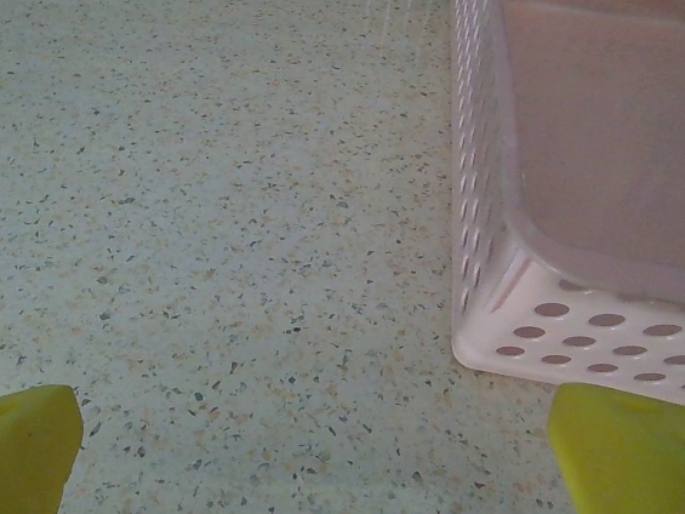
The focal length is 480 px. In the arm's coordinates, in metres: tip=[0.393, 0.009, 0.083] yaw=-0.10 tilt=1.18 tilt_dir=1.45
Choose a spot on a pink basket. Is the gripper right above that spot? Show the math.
Pink basket: at (572, 45)
Where the gripper would land: (299, 495)
Offset right in the picture: about 0.185 m
Offset up in the picture: about 0.276 m
Picture right, in the arm's axes = (cos(yaw), sin(yaw)) = (cos(-0.10), sin(-0.10)) = (0.995, -0.100)
Picture up, in the arm's axes = (-sin(yaw), cos(yaw)) = (0.100, 0.995)
Move = offset right * picture right + offset up * picture up = 0.185 * (0.995, -0.100) + 0.276 * (0.100, 0.995) = (0.212, 0.256) m
Goal = tip + move = (0.393, 0.009) + (0.212, 0.256) = (0.605, 0.265) m
Length of the move = sqrt(0.212^2 + 0.256^2) = 0.332 m
Lined up (within 0.02 m)? 0.332 >= 0.02, so no
